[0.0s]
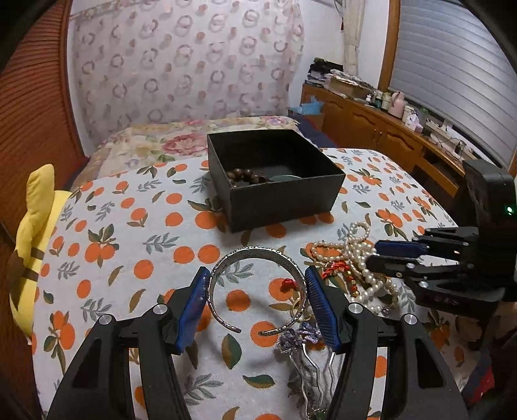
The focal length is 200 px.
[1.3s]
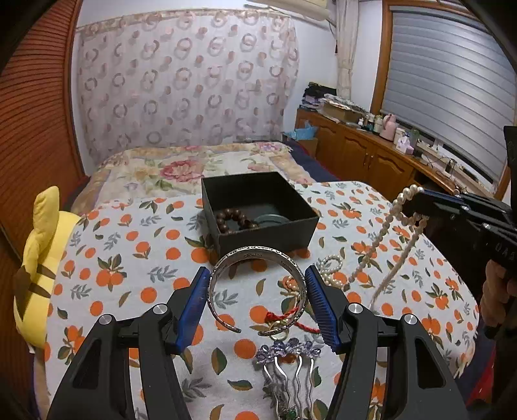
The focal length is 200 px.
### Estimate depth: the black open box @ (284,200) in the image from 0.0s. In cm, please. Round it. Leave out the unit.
19

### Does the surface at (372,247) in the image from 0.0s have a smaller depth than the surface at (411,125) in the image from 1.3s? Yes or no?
Yes.

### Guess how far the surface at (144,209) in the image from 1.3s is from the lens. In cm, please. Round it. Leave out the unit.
30

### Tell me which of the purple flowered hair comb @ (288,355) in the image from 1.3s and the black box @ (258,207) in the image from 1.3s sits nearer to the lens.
purple flowered hair comb

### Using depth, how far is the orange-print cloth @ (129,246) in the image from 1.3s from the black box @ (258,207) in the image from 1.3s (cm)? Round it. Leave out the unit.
22

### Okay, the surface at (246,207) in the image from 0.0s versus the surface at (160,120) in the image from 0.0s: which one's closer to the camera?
surface at (246,207) in the image from 0.0s

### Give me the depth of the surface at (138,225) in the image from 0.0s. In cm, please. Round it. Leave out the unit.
19

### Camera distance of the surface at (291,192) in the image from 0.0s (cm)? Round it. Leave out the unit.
19

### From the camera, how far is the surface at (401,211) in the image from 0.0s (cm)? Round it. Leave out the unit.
26

